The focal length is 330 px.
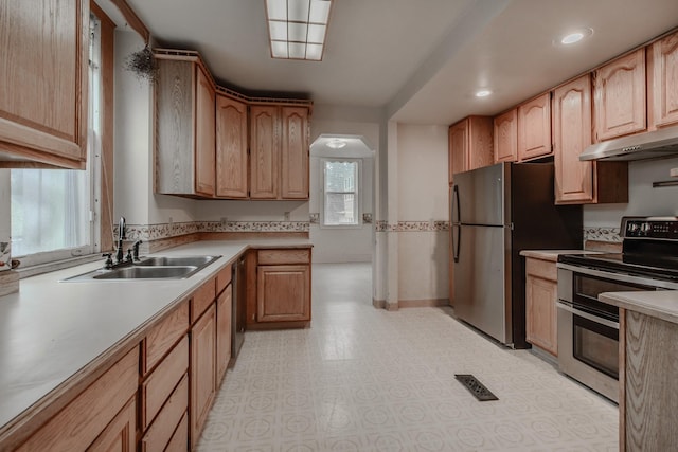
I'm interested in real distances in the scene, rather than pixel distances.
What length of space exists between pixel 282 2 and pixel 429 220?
2928 millimetres

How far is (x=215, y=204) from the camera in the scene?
3.76 meters

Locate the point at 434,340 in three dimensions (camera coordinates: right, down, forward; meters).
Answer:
(0.89, 1.07, 3.03)

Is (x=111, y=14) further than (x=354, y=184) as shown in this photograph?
No

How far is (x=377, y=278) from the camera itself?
4.14m

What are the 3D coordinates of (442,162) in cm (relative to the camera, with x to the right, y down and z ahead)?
(132, -81, 416)

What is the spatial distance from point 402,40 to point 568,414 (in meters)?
2.79

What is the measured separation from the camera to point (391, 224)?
3957 mm

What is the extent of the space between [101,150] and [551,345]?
3.62 meters

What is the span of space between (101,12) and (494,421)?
11.6 feet

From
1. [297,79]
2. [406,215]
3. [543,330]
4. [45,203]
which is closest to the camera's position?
[45,203]

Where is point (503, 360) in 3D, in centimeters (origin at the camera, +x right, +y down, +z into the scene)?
(133, 108, 262)

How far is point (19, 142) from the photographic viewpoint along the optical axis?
2.81 feet

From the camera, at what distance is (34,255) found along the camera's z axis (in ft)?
5.44

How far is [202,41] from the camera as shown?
8.61ft

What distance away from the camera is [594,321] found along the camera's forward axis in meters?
2.11

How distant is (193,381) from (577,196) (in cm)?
297

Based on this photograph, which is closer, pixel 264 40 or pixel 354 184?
pixel 264 40

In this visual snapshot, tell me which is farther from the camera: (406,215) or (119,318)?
(406,215)

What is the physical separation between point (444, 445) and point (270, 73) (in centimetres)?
324

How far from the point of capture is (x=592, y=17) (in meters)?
1.87

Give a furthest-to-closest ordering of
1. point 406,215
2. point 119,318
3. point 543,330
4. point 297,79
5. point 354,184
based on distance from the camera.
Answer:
point 354,184 → point 406,215 → point 297,79 → point 543,330 → point 119,318

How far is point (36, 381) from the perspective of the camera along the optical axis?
591mm
